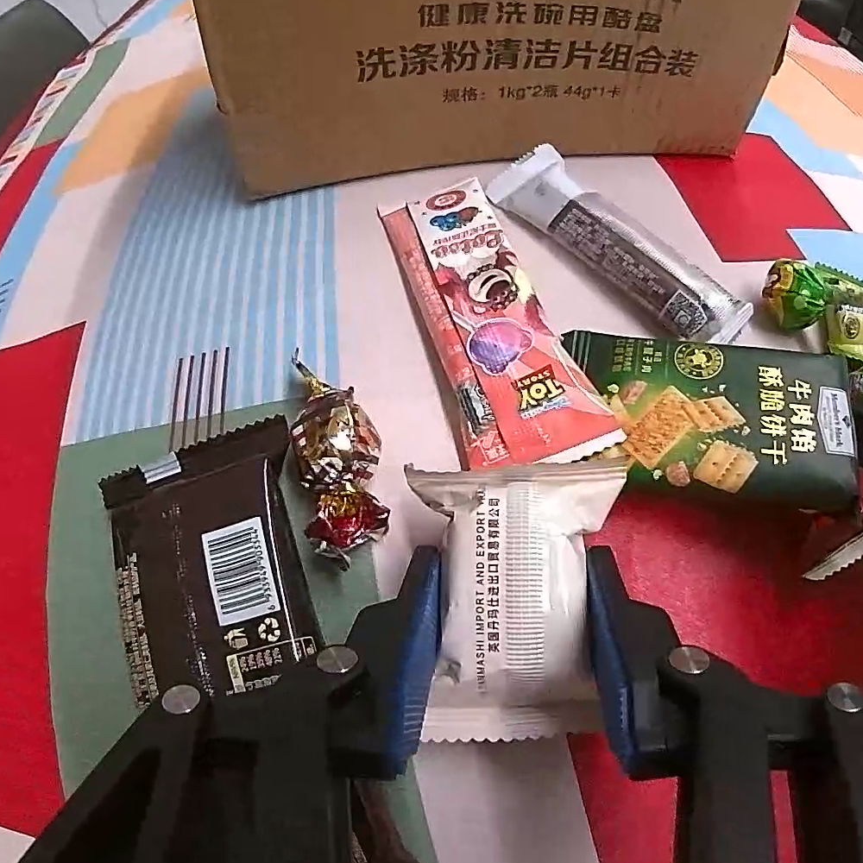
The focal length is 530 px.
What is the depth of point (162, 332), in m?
0.156
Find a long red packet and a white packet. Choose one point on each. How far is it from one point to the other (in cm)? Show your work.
Long red packet: at (549, 414), depth ≈ 13.6 cm
White packet: at (515, 660), depth ≈ 9.3 cm
Offset in the image plane ≈ 4.8 cm
Depth offset = 13.6 - 9.3 = 4.3 cm
Distance = sqrt(offset in the image plane^2 + depth offset^2) = sqrt(4.8^2 + 4.3^2) = 6.4 cm
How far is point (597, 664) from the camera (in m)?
0.090
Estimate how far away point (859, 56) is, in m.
1.092
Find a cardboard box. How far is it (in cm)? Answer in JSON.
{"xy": [400, 5], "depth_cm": 12.9}
